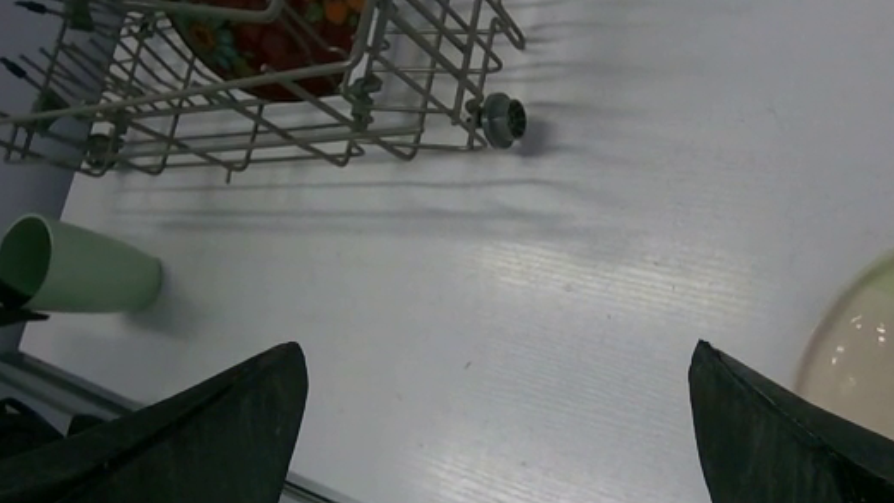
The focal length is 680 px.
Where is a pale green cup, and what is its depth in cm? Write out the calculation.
Position in the image: (71, 268)
Edge pixels: (66, 312), (90, 231)
Span in pixels = sqrt((90 - 66)^2 + (312 - 231)^2) = 84 px
Physical span ≈ 7.3 cm
Distance = focal length * physical span / span in pixels = 680 * 7.3 / 84 = 59.1 cm
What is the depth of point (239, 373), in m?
0.12
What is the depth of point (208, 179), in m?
0.62
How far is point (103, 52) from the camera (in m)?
0.67
